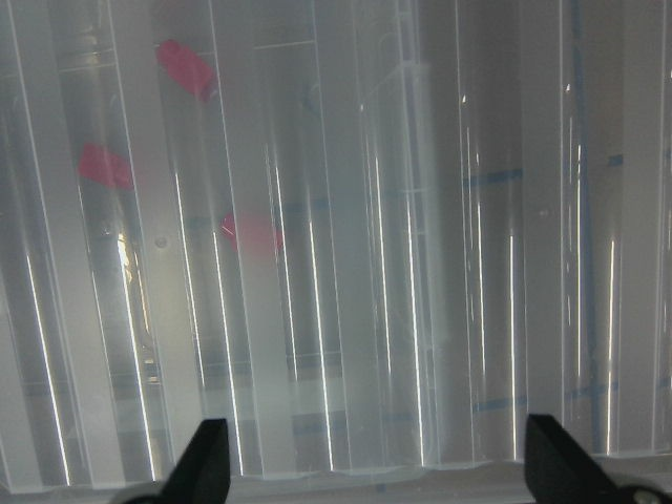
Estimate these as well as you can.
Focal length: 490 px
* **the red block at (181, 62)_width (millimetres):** 31
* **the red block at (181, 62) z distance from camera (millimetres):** 457
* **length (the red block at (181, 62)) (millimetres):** 63
